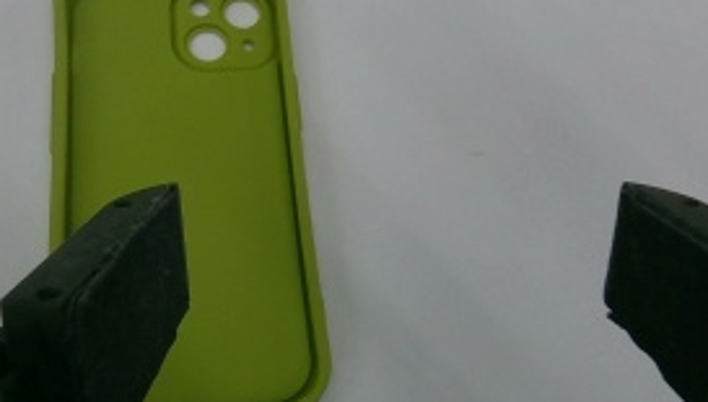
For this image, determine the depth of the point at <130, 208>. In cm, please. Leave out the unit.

9

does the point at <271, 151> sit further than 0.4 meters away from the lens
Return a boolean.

false

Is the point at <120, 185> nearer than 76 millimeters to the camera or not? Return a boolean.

false

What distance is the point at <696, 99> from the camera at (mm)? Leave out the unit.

237

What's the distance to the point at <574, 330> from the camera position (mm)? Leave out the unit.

198

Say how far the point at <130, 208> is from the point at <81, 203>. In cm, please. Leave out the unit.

10

